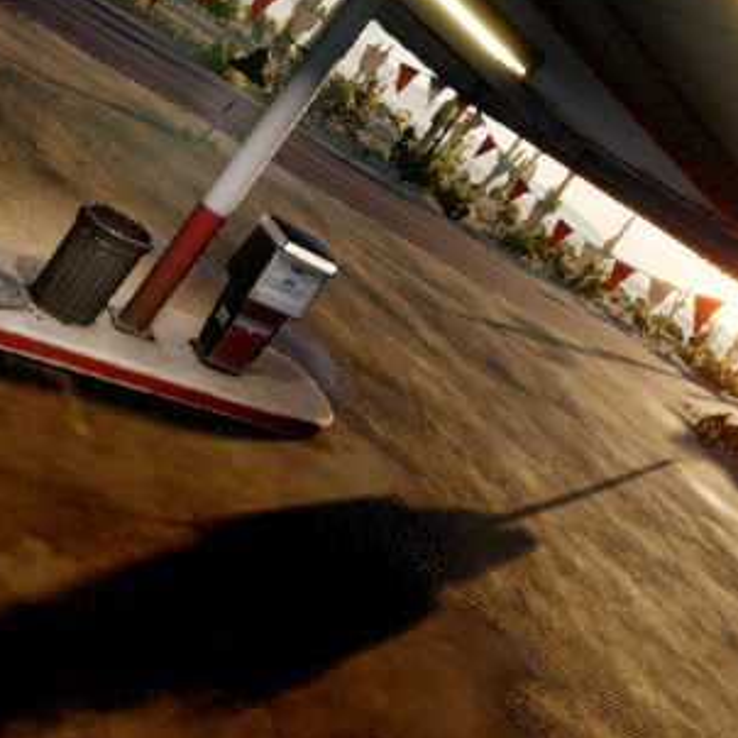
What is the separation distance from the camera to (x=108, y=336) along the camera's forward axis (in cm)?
731

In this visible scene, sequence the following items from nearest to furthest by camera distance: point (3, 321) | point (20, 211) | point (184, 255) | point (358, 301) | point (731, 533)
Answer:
point (3, 321), point (184, 255), point (20, 211), point (358, 301), point (731, 533)

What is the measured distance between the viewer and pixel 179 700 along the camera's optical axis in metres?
4.78

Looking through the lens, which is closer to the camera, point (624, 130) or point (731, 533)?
point (624, 130)

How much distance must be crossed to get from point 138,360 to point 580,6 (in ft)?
16.9

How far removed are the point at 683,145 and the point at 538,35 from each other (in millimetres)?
1524

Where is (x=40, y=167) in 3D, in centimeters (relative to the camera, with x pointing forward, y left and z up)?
(989, 387, 248)

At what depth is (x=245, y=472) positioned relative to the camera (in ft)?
23.7

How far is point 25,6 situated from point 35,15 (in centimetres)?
44

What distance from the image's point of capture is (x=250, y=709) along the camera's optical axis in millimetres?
5022

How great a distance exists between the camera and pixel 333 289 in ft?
44.6

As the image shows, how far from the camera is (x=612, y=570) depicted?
1095cm

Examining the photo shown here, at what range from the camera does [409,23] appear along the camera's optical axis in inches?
369

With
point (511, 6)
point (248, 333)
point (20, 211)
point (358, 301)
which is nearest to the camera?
point (511, 6)

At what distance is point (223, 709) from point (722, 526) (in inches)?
595

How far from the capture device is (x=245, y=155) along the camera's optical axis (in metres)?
7.07

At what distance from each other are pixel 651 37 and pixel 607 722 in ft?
21.2

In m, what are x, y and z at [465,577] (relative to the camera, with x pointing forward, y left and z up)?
(8.17, -1.03, -2.08)

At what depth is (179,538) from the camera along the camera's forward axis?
5938mm

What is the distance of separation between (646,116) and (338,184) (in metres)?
18.9

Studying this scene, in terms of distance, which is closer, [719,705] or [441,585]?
[441,585]

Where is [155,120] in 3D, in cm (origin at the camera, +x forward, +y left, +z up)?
(1502, 392, 473)

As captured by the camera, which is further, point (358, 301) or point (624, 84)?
point (358, 301)
